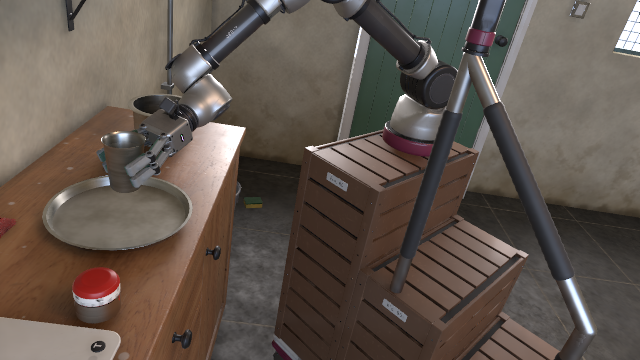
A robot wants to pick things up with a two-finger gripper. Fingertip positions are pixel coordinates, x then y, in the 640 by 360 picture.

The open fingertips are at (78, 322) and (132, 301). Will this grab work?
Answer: No

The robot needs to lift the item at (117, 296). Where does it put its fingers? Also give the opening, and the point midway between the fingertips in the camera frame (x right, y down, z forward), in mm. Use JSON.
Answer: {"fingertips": [[64, 301], [127, 289]], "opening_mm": 83, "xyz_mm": [-328, 170, 650]}

